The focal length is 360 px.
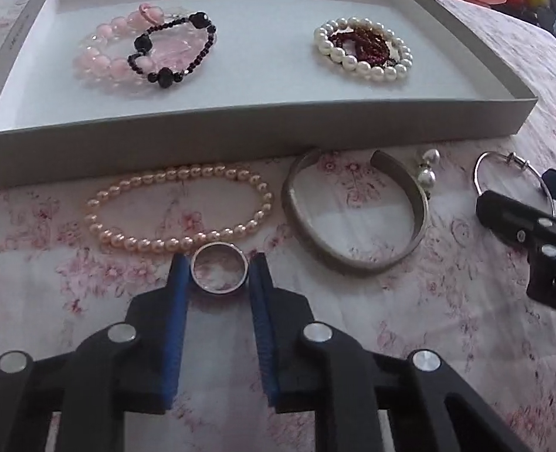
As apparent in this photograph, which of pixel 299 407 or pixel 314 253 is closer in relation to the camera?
pixel 299 407

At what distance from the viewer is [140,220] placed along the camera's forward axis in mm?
137

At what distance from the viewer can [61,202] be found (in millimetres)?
132

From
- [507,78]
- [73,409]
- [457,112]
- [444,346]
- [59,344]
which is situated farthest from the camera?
[507,78]

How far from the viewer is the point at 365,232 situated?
0.153 metres

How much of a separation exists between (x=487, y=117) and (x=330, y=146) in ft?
0.353

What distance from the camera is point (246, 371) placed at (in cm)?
11.5

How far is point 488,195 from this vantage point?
159 millimetres

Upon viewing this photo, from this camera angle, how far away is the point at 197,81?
184 millimetres

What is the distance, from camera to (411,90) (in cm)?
21.7

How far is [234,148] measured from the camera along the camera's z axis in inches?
5.84

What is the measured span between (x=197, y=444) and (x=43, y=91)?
0.193m

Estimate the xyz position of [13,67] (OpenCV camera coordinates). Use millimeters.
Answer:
(-143, -84, 143)

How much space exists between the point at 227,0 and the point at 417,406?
0.289 meters

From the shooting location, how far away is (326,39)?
214mm

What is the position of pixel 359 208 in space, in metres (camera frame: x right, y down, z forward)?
(0.037, -0.007, 0.159)

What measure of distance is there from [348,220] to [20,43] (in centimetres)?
20.5

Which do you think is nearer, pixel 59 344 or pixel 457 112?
pixel 59 344

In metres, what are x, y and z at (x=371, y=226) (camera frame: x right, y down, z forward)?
(0.041, 0.001, 0.155)

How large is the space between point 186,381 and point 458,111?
178 mm

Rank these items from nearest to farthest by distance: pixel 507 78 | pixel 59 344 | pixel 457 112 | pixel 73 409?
pixel 73 409
pixel 59 344
pixel 457 112
pixel 507 78

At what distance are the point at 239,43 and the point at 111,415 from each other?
0.221m

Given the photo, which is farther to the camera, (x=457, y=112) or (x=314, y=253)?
(x=457, y=112)
